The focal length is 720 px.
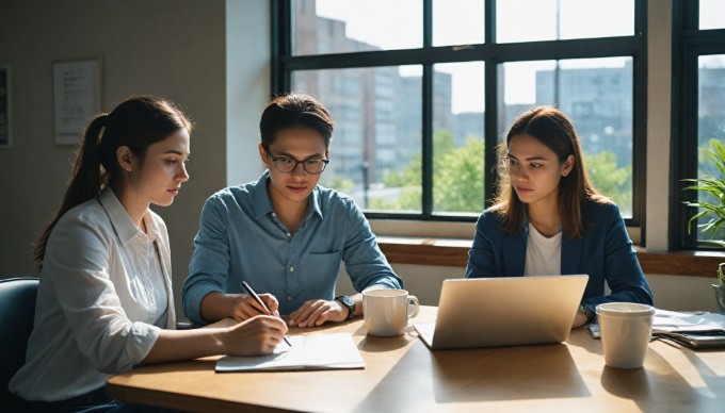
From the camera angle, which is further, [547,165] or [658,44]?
[658,44]

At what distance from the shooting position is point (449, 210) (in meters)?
3.50

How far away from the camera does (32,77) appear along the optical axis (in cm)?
403

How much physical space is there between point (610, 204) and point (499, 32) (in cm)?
142

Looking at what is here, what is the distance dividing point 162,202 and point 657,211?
2033 mm

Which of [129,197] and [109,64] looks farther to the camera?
[109,64]

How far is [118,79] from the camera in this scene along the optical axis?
3.76 metres

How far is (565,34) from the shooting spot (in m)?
3.22

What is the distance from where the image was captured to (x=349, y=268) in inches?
84.4

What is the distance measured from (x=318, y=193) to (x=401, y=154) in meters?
1.44

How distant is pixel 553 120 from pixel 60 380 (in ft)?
5.02

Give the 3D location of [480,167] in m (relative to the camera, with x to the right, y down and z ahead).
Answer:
(0.55, -0.18, 3.41)

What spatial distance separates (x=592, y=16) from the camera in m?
3.17

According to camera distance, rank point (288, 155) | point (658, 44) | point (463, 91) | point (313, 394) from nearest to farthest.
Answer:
point (313, 394) → point (288, 155) → point (658, 44) → point (463, 91)

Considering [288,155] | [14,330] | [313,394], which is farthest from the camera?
[288,155]

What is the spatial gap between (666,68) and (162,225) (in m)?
2.08

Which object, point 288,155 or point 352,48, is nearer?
point 288,155

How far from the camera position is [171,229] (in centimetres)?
367

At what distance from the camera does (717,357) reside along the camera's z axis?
1.42 metres

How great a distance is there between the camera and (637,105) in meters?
3.10

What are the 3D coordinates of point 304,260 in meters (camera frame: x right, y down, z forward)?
(-0.17, 0.16, 2.10)

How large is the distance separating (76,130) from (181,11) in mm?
910

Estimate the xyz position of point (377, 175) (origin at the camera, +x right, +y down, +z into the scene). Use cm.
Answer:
(8, -16, 365)
